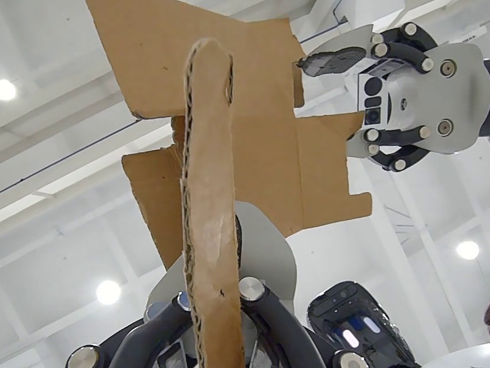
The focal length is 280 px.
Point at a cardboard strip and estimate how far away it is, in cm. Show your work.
Position in the image: (213, 222)
Opposite edges: (182, 221), (236, 219)
Size in pixels = √((236 - 182)² + (221 - 219)²) = 54 px
True size ≈ 1.6 cm
Depth = focal length × true size / size in pixels = 280 × 1.6 / 54 = 8.3 cm
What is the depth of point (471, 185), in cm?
375.4
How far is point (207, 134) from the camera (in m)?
0.078
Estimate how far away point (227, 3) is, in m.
3.005
